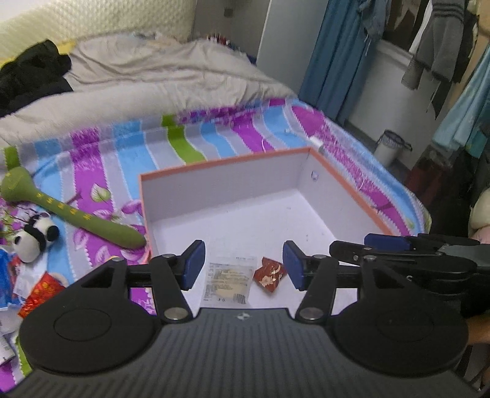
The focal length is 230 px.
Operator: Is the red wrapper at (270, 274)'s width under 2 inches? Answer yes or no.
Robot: yes
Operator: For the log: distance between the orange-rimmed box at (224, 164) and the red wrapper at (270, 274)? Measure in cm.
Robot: 19.5 centimeters or so.
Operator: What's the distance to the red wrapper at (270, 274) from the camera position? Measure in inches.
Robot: Roughly 13.2 inches.
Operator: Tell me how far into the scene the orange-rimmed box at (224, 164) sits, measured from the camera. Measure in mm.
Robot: That's 385 millimeters.
